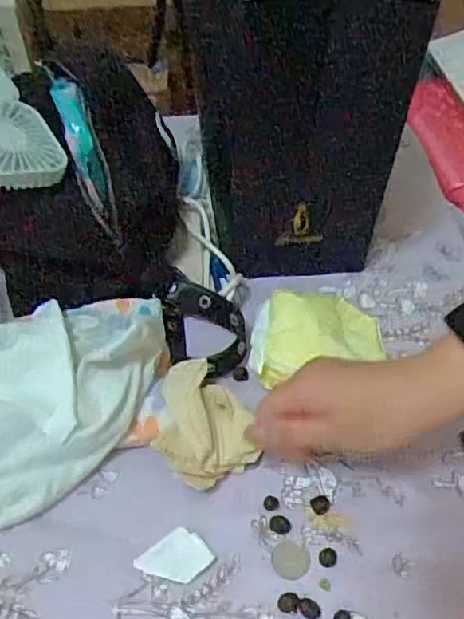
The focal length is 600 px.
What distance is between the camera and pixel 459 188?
1.010 meters

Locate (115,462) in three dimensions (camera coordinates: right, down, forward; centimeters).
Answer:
(-8.1, 10.6, 41.1)

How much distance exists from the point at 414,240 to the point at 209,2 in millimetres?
267

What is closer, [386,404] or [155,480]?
[386,404]

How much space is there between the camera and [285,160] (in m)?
0.501

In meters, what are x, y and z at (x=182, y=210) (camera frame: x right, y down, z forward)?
(-0.043, -0.085, 0.545)

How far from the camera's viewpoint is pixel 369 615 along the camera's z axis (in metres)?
0.349

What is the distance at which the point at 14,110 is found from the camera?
0.465 m

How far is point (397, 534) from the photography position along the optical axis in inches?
15.14

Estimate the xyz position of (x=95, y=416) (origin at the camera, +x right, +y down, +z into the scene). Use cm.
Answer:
(-8.9, 7.0, 38.9)

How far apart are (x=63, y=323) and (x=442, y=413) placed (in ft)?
0.852

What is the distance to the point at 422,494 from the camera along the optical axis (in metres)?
0.403

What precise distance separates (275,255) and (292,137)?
4.38 inches

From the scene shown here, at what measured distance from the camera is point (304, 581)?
0.363 meters

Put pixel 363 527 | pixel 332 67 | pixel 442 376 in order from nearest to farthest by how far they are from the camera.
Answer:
1. pixel 442 376
2. pixel 363 527
3. pixel 332 67

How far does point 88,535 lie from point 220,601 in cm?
9.5

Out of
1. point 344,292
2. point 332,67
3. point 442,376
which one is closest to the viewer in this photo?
point 442,376

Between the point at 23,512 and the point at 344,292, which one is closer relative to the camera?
the point at 23,512

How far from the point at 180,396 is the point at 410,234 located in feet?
0.917

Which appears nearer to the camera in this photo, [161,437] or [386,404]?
[386,404]

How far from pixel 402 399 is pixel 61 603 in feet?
0.787

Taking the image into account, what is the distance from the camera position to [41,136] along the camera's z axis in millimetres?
463

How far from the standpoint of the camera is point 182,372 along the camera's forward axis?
436mm
